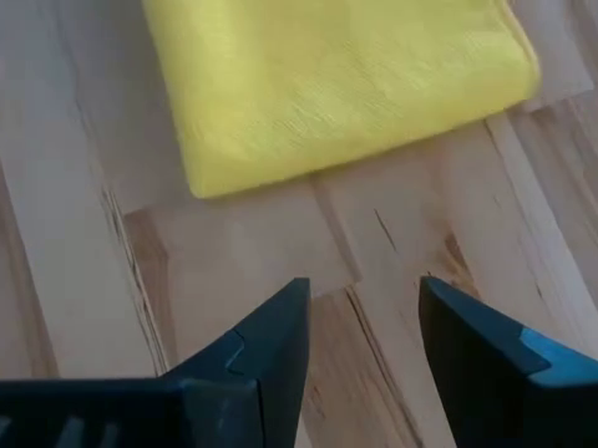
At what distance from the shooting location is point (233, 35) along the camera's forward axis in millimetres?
161

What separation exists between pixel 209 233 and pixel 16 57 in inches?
4.89

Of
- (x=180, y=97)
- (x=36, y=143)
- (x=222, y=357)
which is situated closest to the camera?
(x=222, y=357)

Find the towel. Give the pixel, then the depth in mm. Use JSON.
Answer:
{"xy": [336, 87], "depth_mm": 159}

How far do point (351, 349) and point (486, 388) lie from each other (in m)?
0.101

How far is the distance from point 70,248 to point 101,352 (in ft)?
0.153

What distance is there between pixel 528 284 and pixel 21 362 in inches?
8.44

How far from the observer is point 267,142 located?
0.160 meters

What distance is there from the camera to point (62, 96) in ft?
0.629

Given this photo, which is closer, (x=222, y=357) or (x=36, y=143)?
(x=222, y=357)

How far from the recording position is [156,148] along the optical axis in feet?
0.605

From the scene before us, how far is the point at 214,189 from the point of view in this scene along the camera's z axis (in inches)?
6.52

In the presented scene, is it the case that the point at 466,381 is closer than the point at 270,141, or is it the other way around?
the point at 466,381

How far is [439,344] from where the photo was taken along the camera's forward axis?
8.8 centimetres

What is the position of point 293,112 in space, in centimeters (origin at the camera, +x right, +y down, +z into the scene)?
(-0.2, -4.4, 15.9)

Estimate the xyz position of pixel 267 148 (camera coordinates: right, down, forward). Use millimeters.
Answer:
(-12, -30, 161)

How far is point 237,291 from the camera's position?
17.3 cm

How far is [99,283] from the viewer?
0.583ft
